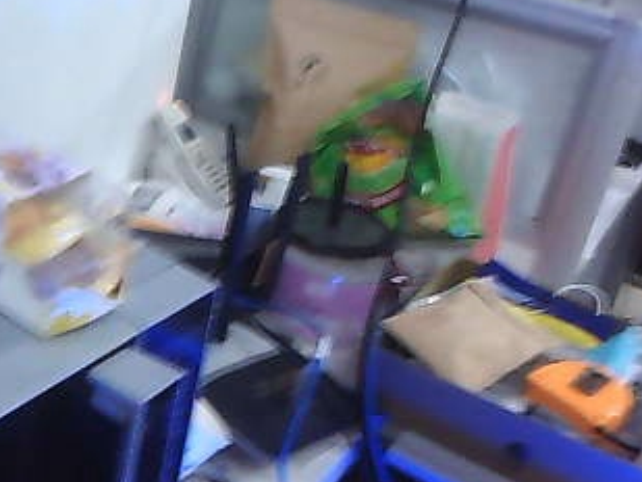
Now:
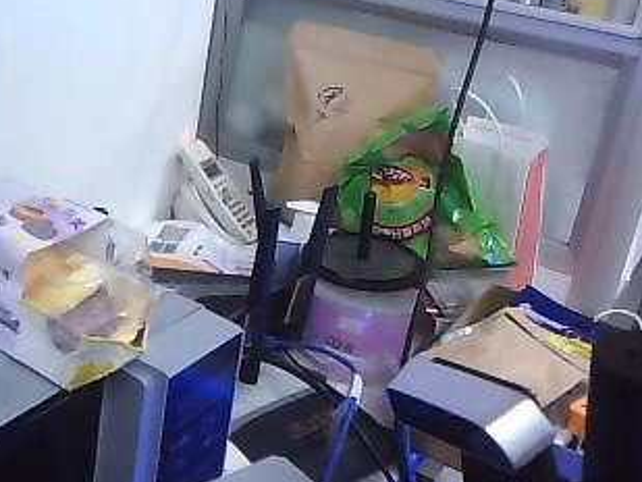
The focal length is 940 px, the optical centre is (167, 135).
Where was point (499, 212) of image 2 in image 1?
[468, 187]
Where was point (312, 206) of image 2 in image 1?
[285, 173]
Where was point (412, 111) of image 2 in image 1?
[388, 83]
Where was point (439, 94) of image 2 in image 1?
[415, 68]
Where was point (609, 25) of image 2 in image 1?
[584, 8]
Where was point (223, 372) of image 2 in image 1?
[194, 330]
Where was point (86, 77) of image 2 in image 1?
[66, 36]
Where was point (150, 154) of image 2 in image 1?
[126, 115]
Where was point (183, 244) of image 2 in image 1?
[156, 205]
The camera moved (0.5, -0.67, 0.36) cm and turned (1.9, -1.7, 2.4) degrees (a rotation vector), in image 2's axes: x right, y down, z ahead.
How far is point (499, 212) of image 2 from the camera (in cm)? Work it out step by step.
Same point in image 1: (468, 187)
Lens distortion: small
With the camera's turn undone = (468, 187) rotated by (-1.9, 1.7, -2.4) degrees = (502, 206)
Disparity in y = 206 - 212 = -6 px, too small to triangulate
Depth ≈ 112.3 cm
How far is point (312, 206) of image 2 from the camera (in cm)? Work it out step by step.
Same point in image 1: (285, 173)
Lens distortion: small
With the camera's turn undone = (285, 173) rotated by (-1.9, 1.7, -2.4) degrees = (316, 199)
Disparity in y = 199 - 206 = -7 px, too small to triangulate
Depth ≈ 107.0 cm
